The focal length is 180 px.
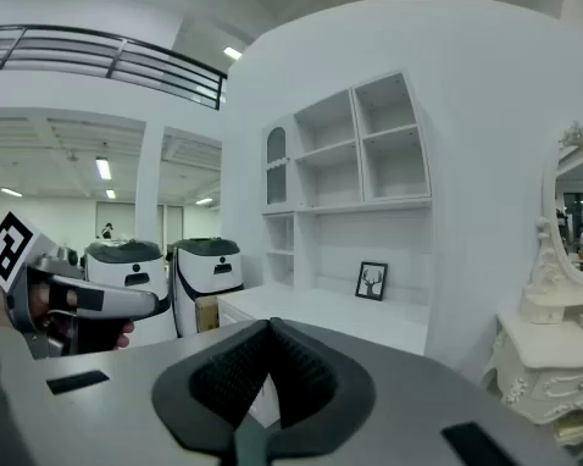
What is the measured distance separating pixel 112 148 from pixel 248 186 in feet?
8.809

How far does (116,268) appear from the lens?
2.726ft

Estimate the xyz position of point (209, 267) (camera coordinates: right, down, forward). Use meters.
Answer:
(-0.655, 0.284, 1.375)

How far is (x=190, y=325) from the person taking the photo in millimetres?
1291

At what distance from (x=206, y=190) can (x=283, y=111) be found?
286.6cm

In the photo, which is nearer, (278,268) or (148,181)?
(278,268)

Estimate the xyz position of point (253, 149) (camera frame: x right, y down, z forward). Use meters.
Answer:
(-0.399, -0.897, 1.835)

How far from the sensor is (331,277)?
4.112ft

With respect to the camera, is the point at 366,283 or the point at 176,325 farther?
the point at 176,325

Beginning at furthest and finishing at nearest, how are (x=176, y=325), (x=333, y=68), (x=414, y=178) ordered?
(x=176, y=325)
(x=333, y=68)
(x=414, y=178)

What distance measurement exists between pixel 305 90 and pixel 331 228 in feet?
3.950

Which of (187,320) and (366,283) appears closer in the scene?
(366,283)

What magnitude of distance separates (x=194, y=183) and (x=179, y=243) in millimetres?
2912

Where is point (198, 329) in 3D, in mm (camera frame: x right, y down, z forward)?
(-633, 684, 1102)

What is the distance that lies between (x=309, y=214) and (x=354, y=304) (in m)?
0.626

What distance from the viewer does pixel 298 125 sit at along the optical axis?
1.194 meters

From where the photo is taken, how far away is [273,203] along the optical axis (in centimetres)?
125.1

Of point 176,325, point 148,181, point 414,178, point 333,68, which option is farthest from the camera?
point 148,181

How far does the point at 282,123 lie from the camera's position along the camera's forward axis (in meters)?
1.199

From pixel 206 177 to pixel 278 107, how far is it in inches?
105.09

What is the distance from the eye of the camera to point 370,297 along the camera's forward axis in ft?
3.315

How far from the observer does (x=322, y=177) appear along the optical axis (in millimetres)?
1299

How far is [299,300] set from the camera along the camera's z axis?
1044 millimetres
